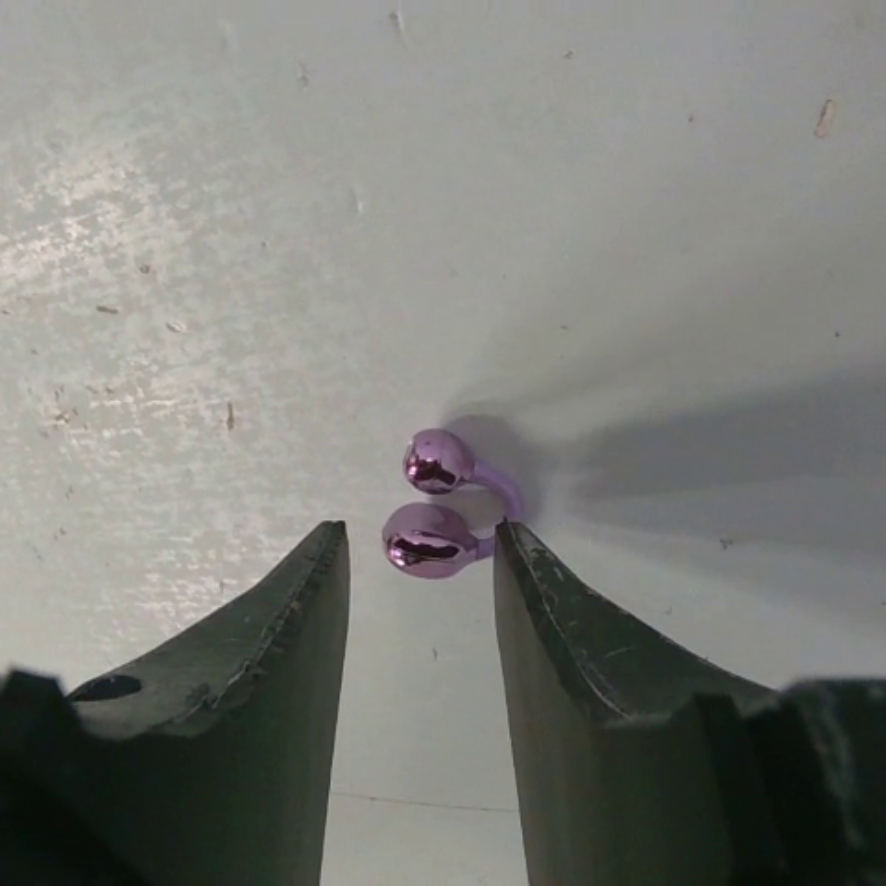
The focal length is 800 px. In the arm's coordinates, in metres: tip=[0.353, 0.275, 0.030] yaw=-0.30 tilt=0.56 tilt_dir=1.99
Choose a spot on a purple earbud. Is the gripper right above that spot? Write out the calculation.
Purple earbud: at (431, 543)
Where the gripper would land: (435, 518)
Error right in the picture ≈ 0.000 m
Error up in the picture ≈ -0.004 m
Picture right, in the arm's axes = (cos(yaw), sin(yaw)) = (cos(-0.30), sin(-0.30)) = (0.955, -0.296)
Picture up, in the arm's axes = (-sin(yaw), cos(yaw)) = (0.296, 0.955)
Move = error right × picture right + error up × picture up = 0.000 × (0.955, -0.296) + (-0.004) × (0.296, 0.955) = (-0.001, -0.004) m
New position = tip + move = (0.353, 0.275) + (-0.001, -0.004) = (0.352, 0.271) m
Length of the move = √((-0.001)² + (-0.004)²) = 0.004 m
Lined up (within 0.02 m)? 0.004 < 0.02, so yes
